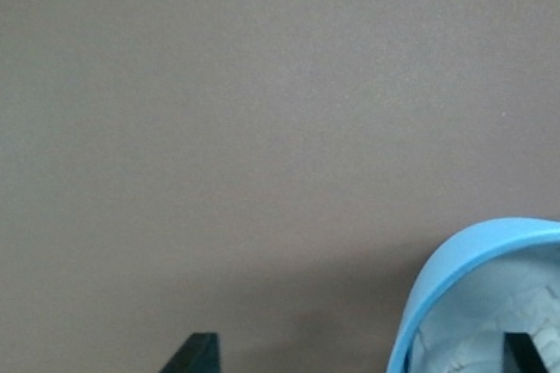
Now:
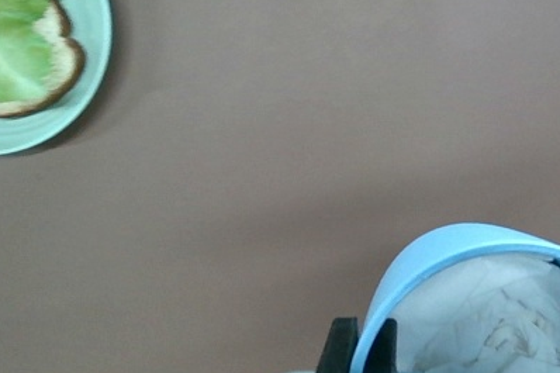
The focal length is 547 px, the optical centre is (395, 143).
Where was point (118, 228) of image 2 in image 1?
[87, 109]
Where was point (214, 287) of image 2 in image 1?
[263, 247]
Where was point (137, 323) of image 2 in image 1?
[98, 309]
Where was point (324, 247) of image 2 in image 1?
[499, 177]
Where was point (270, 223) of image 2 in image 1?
[392, 118]
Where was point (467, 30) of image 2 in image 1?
out of view
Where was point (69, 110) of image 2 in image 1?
out of view
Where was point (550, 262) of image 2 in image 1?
moved
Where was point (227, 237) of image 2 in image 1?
[300, 142]
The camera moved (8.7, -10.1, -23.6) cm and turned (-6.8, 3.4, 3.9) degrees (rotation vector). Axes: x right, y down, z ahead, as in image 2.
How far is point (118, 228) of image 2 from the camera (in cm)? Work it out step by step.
In image 1: (87, 109)
Lens distortion: small
Without the rotation = (87, 109) rotated by (6.8, -3.4, -3.9) degrees = (34, 64)
Parallax in y = 64 - 228 = -164 px
Pixels from centre = 64 - 143 = -79 px
Depth = (focal length * move down - pixels from centre * move ahead) / parallax = (547 * (-10.1) - (-79) * (-23.6)) / (-164) = (-5524.7 - 1864.4) / (-164) = -7389.1 / (-164) = 45.1 cm
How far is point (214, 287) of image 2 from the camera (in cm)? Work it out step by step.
In image 1: (263, 247)
Lens distortion: small
Without the rotation = (263, 247) rotated by (6.8, -3.4, -3.9) degrees = (236, 192)
Parallax in y = 192 - 287 = -95 px
Pixels from centre = 192 - 143 = 49 px
Depth = (focal length * move down - pixels from centre * move ahead) / parallax = (547 * (-10.1) - 49 * (-23.6)) / (-95) = (-5524.7 - (-1156.4)) / (-95) = -4368.3 / (-95) = 46.0 cm
